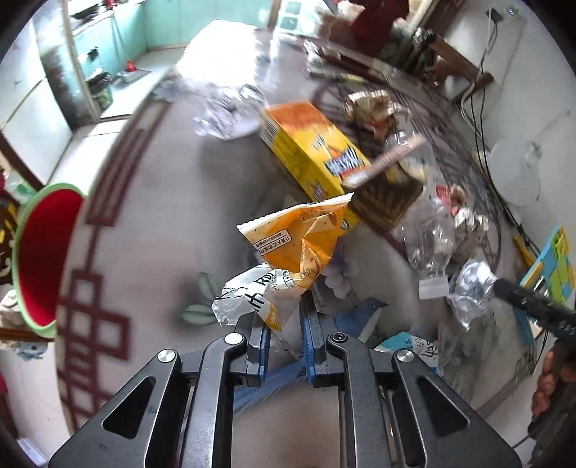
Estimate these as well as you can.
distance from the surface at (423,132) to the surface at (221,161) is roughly 36.3 centimeters
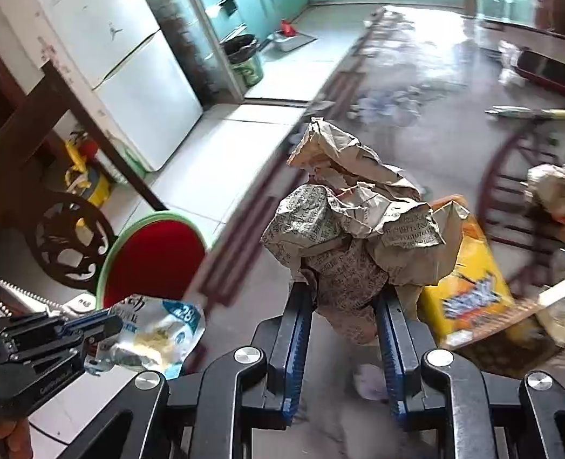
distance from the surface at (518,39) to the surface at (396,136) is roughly 33.1 centimeters
